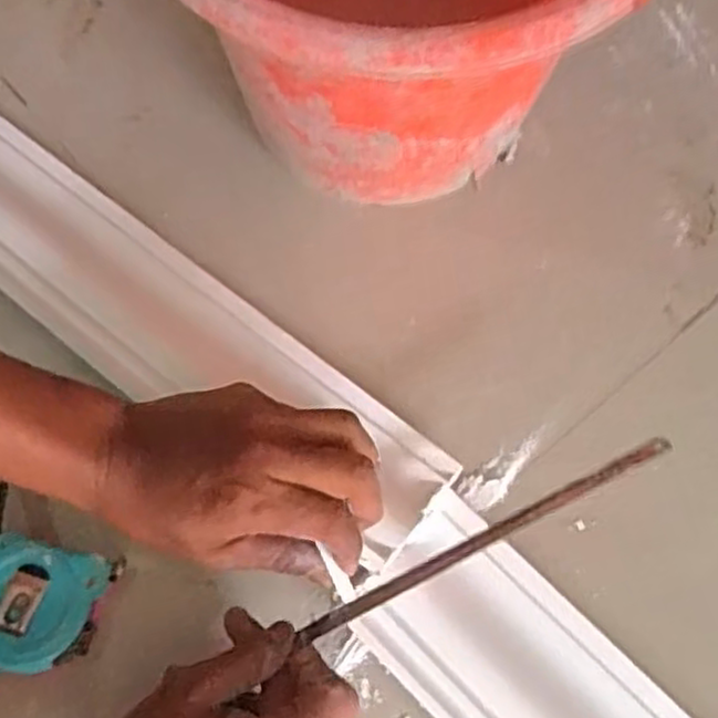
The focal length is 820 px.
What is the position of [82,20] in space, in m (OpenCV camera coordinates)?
(-0.203, -0.247, 0.598)

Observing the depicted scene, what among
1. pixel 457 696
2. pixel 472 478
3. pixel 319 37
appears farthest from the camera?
pixel 472 478

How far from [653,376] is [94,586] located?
34.2cm

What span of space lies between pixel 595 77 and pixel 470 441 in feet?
0.936

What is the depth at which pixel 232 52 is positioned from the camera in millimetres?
439

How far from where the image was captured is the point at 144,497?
1.215 ft

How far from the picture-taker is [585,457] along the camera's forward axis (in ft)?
1.554

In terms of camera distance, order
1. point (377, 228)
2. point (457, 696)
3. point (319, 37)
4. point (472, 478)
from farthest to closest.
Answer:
1. point (377, 228)
2. point (472, 478)
3. point (457, 696)
4. point (319, 37)

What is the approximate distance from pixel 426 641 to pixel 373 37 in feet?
0.930

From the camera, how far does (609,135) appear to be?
56.7cm

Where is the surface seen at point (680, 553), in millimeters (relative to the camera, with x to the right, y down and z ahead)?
(180, 109, 460)

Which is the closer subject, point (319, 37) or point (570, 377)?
point (319, 37)

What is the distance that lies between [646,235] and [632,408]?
0.127 meters

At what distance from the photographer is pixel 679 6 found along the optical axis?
2.041ft

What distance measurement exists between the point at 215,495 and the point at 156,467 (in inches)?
1.32

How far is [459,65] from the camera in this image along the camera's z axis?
0.348 m

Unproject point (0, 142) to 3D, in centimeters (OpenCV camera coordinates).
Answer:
(-23.7, -14.3, 53.7)

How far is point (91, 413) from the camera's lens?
0.384 metres

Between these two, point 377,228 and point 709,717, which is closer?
point 709,717

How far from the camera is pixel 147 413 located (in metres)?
0.401

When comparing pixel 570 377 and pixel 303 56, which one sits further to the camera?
pixel 570 377

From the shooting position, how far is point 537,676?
1.355 ft

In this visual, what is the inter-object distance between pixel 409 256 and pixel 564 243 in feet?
0.335
